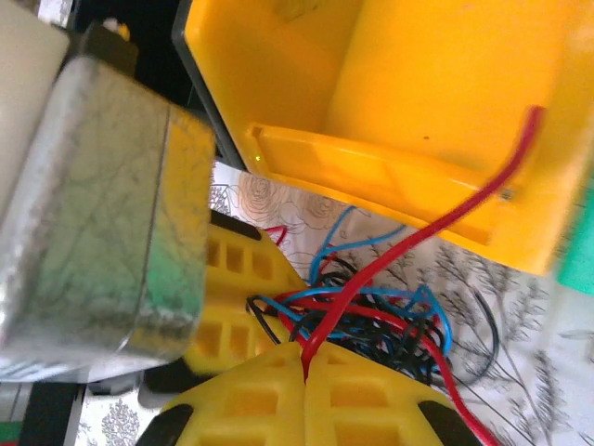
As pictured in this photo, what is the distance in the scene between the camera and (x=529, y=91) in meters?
0.127

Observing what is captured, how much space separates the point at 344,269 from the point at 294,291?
0.110ft

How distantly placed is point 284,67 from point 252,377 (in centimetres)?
12.3

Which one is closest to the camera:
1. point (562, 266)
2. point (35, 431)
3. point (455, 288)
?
point (35, 431)

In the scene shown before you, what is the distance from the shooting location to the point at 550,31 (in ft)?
0.409

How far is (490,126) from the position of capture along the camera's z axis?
0.439 ft

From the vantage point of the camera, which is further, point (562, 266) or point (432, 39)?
point (432, 39)

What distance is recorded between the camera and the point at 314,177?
14.0 centimetres

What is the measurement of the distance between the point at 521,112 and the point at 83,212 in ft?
0.458

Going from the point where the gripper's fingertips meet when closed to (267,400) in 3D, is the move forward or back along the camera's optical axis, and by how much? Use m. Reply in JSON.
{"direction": "back", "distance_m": 0.022}

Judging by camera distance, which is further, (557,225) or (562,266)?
(562,266)

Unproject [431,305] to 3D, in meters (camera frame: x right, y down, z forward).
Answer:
(0.051, 0.032, 0.140)

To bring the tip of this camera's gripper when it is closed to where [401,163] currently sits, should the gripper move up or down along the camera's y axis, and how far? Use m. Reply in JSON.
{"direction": "up", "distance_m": 0.054}

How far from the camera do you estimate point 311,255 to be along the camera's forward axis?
0.180m

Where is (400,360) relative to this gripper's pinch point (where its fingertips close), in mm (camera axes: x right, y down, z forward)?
(35, 14, 37)

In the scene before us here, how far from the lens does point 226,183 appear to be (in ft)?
0.731

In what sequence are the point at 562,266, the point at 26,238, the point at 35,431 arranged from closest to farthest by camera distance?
the point at 26,238 → the point at 35,431 → the point at 562,266

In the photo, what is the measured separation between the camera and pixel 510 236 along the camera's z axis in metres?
0.096

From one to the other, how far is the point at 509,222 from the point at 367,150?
0.153 feet

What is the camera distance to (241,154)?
0.514 feet

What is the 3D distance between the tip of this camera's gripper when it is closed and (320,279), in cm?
7.6

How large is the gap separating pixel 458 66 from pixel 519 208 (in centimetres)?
7.8

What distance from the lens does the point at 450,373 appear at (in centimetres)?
13.5

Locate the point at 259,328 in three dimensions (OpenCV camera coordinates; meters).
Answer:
(-0.014, 0.037, 0.126)

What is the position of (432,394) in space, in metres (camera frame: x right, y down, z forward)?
(0.024, 0.031, 0.065)

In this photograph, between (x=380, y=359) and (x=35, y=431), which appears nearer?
(x=35, y=431)

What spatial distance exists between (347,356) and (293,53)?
0.407 feet
